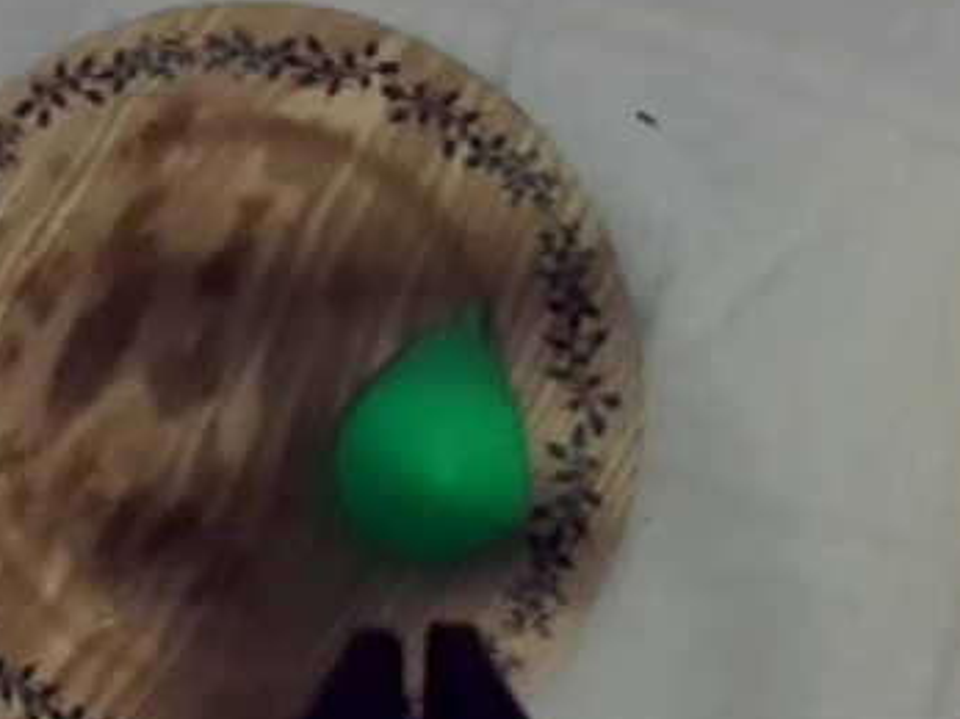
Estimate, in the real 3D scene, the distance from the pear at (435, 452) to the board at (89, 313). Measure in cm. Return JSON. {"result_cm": 15.2}
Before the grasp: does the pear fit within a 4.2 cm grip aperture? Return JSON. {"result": false}
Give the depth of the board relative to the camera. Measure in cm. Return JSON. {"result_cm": 38.7}
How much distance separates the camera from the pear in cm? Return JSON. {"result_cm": 32.8}
